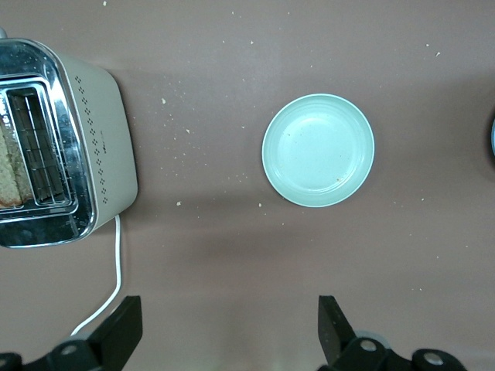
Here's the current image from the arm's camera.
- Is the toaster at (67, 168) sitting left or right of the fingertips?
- left
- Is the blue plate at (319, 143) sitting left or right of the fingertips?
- right
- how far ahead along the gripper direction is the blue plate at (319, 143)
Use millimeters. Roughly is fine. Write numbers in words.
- three hundred eighty-three millimetres
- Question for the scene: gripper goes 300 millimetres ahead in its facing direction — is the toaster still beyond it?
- no
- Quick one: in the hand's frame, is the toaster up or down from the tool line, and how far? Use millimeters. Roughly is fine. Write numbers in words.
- up: seventy millimetres
